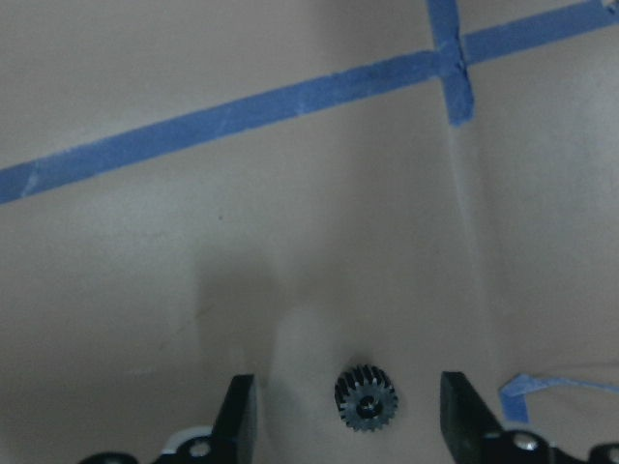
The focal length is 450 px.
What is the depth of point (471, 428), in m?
0.12
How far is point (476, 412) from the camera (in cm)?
12.5
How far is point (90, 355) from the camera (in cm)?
15.4
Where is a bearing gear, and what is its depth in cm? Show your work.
Position in the image: (366, 398)
Edges: (352, 370), (379, 428)
Apparent size = sqrt((379 - 352)^2 + (428 - 370)^2) = 64 px
Real size ≈ 2.3 cm
Distance = focal length * real size / apparent size = 450 * 2.3 / 64 = 16.2 cm
